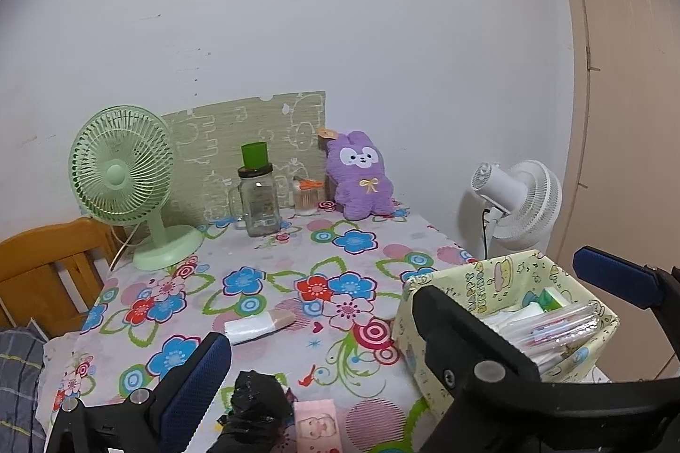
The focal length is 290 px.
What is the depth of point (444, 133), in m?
0.778
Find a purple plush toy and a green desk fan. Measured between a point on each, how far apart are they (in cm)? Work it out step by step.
Purple plush toy: pixel (355, 168), depth ≈ 62.5 cm
Green desk fan: pixel (122, 151), depth ≈ 33.6 cm
Difference across the image ≈ 37.4 cm
Depth difference = 62.5 − 33.6 = 28.9 cm
Distance = √(difference across the image² + depth difference²) = √(37.4² + 28.9²) = 47.3 cm
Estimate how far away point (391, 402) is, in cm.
26.5
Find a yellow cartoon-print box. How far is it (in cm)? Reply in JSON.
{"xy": [491, 285], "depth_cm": 31.2}
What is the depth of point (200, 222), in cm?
66.5
